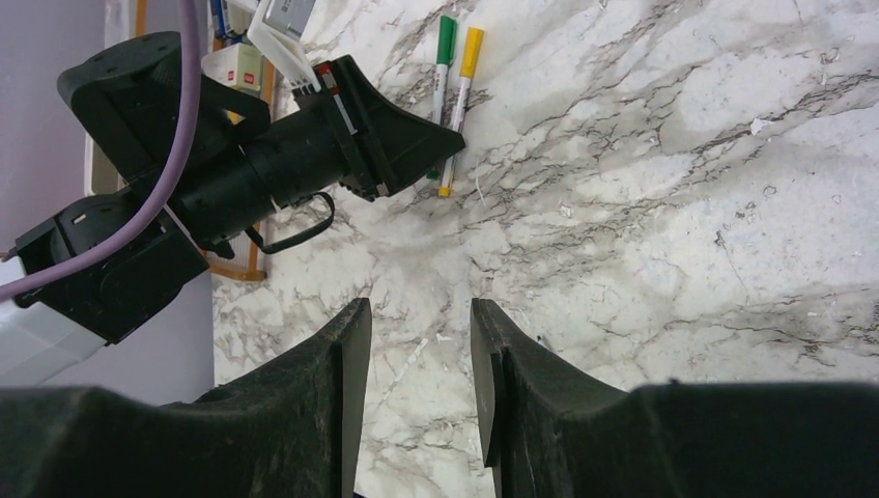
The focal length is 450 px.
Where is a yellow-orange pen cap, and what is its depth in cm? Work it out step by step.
Location: (474, 33)
Opposite edges: (466, 76), (476, 28)
Apparent span = √((476 − 466)² + (76 − 28)²) = 49 px
True span ≈ 3.8 cm
Distance = focal length × true span ÷ apparent span = 450 × 3.8 ÷ 49 = 34.9 cm
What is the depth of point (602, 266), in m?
0.307
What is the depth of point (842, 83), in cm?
22.7
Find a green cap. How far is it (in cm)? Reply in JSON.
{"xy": [447, 23], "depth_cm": 38.6}
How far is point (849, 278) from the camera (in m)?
0.225
